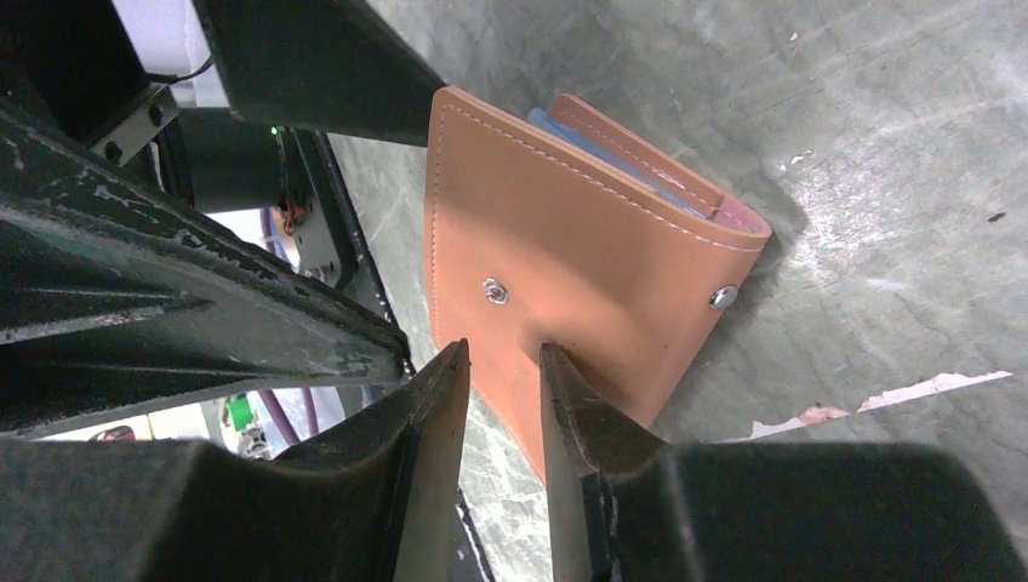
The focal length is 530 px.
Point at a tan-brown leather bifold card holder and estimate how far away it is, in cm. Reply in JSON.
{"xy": [594, 249], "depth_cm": 12.0}
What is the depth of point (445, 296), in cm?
17.1
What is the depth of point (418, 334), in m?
0.259
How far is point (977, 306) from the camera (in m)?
0.086
